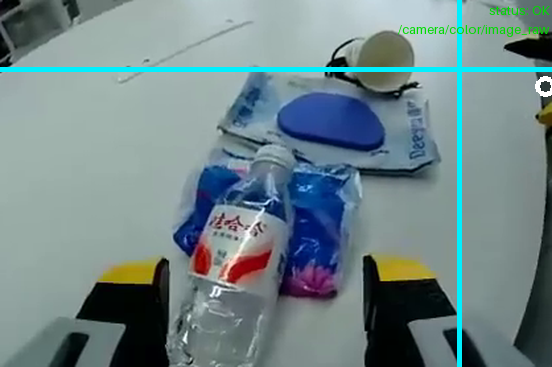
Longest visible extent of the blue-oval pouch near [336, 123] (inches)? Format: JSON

{"result_in": 4.3}

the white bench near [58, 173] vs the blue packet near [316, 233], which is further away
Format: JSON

{"result": "white bench"}

